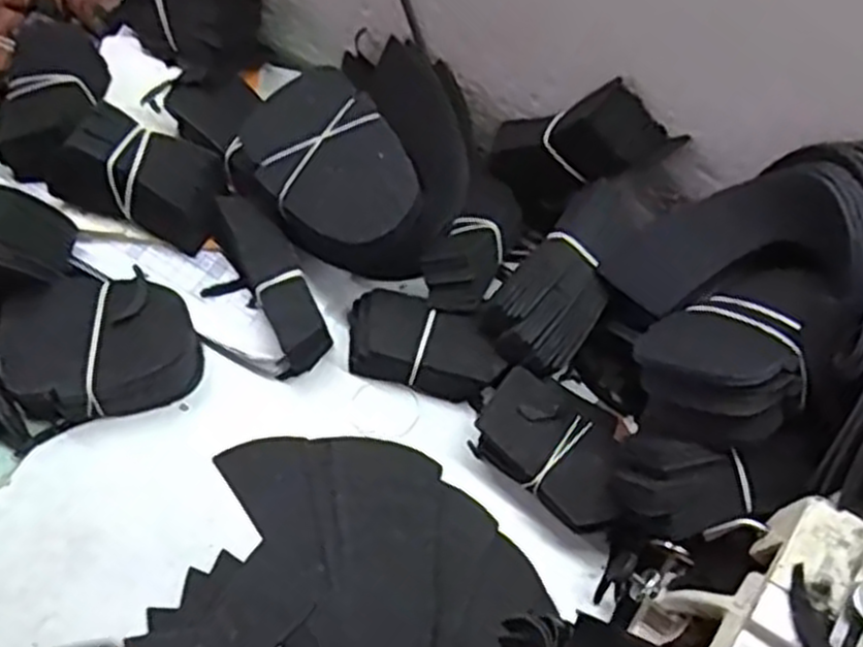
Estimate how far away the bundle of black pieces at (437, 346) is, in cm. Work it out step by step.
Edges: (348, 324), (506, 369)
Physical size ≈ 12.1 cm
Size in pixels = √((506 - 348)² + (369 - 324)²) = 164 px
Focal length ≈ 830 px
Distance from the camera = focal length × physical size / size in pixels = 830 × 12.1 / 164 = 61.2 cm
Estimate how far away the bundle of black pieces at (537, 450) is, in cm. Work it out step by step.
Edges: (481, 407), (617, 513)
Physical size ≈ 12.1 cm
Size in pixels = √((617 - 481)² + (513 - 407)²) = 172 px
Distance from the camera = focal length × physical size / size in pixels = 830 × 12.1 / 172 = 58.4 cm
